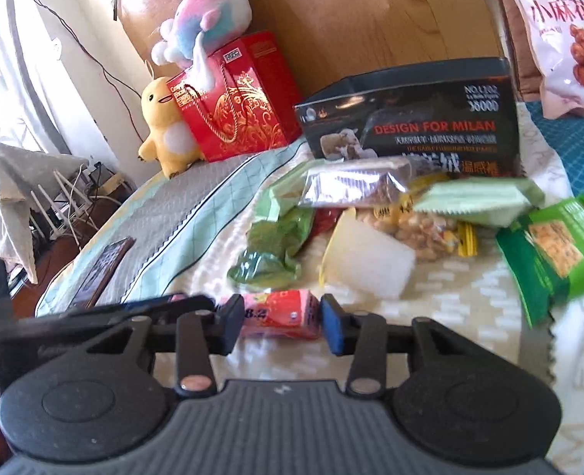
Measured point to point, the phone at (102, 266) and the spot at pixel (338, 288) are 36 cm apart.
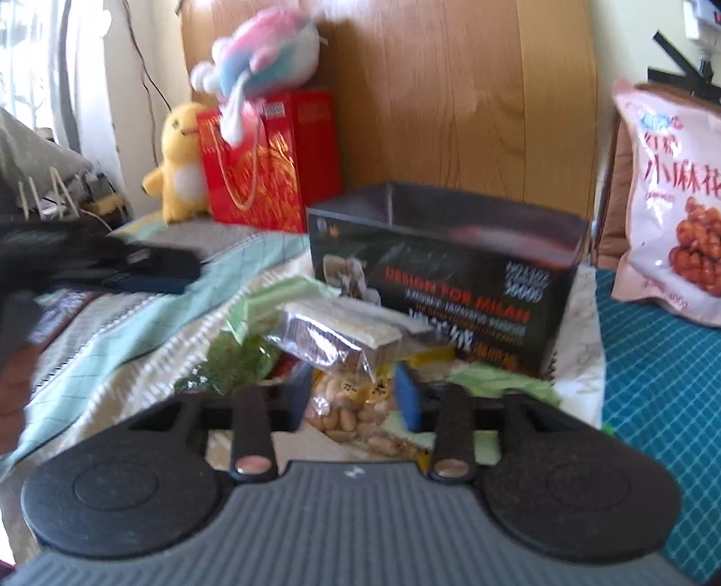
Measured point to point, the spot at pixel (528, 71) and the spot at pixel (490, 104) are 7 cm apart.
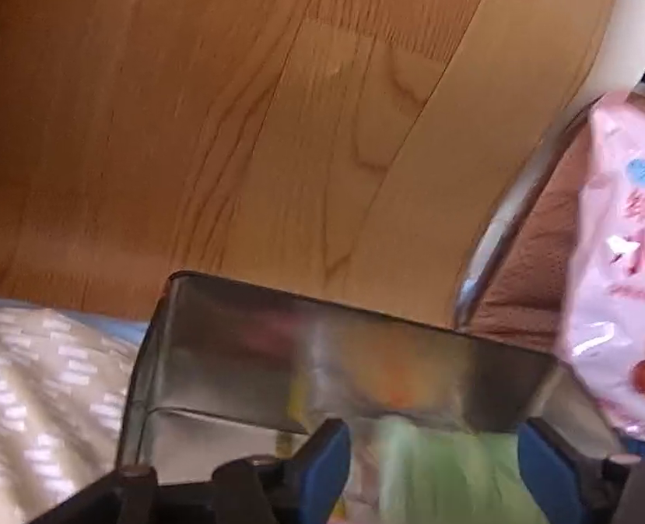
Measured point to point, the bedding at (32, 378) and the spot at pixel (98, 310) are 10 cm apart.
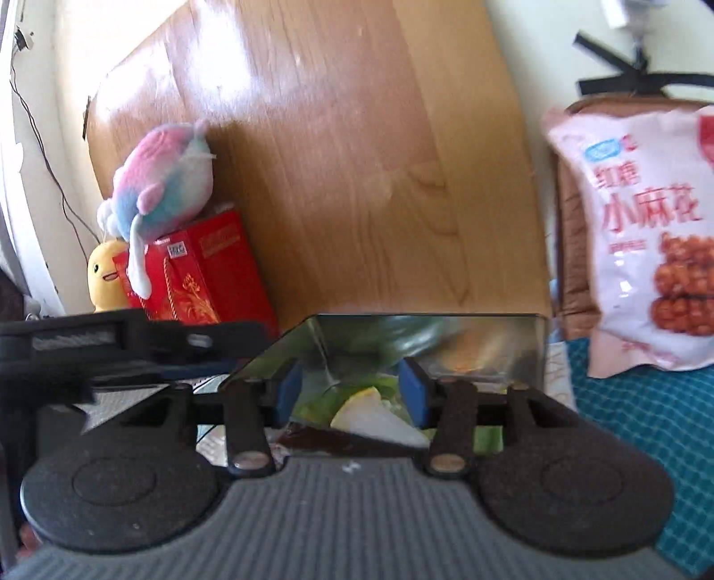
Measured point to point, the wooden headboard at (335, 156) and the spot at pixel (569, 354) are 31 cm apart.
